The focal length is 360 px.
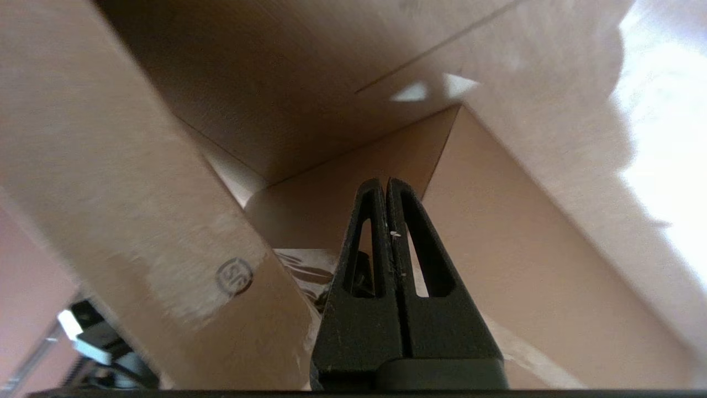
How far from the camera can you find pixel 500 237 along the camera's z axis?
7.09 inches

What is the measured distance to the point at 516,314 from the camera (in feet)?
0.573

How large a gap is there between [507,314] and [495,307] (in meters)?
0.010

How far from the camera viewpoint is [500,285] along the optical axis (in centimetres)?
17.2

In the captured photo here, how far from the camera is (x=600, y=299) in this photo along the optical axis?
226 mm

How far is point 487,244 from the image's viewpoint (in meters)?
0.173

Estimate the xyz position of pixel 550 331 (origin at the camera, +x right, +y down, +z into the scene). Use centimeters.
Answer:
(10.5, 7.0, 18.9)

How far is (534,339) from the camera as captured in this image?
0.179m

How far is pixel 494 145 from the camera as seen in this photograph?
199 millimetres

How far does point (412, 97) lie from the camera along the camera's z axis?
208 millimetres

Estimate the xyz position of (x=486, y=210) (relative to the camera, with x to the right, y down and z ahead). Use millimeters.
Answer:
(66, 5, 178)

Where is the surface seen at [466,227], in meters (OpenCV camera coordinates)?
(0.052, 0.012, 0.166)

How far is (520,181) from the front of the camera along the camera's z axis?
205mm
